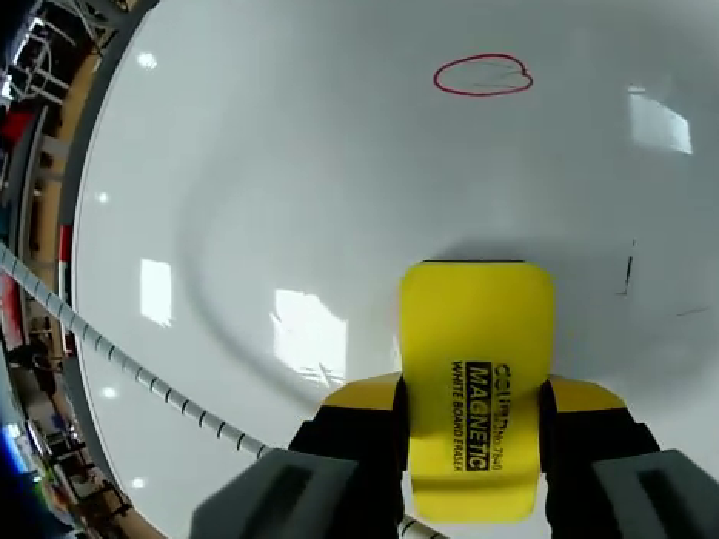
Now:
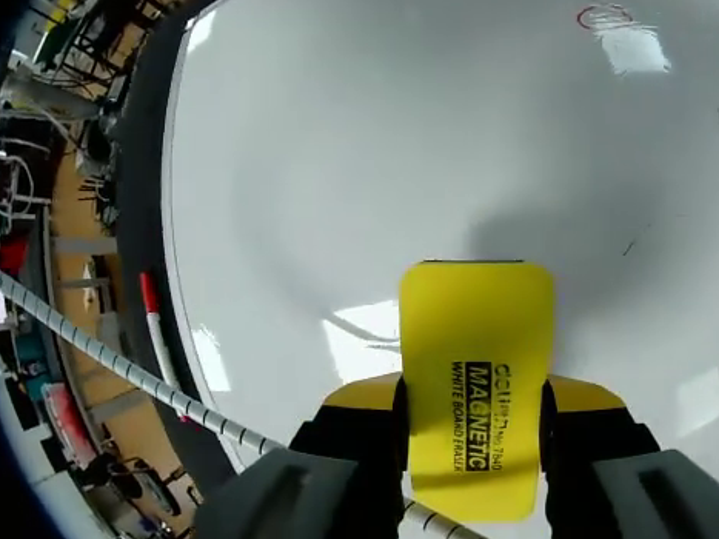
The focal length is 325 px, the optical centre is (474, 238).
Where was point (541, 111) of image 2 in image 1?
[308, 212]
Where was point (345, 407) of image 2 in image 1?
on the gripper
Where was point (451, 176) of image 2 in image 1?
[211, 260]
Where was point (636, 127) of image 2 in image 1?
hidden
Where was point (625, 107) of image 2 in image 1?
[432, 231]
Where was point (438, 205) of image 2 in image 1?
[197, 284]
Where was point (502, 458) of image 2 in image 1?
moved
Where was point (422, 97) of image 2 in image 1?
[217, 161]
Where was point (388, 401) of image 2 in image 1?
on the gripper
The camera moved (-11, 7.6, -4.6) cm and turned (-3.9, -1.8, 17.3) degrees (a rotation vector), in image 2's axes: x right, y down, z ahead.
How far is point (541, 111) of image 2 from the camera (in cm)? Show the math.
Same point in image 1: (308, 212)
Lens distortion: too large to triangulate
Estimated depth ≈ 17.8 cm
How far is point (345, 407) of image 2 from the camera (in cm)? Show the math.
Same point in image 1: it moves with the camera, so can't triangulate
Estimated depth ≈ 7.4 cm
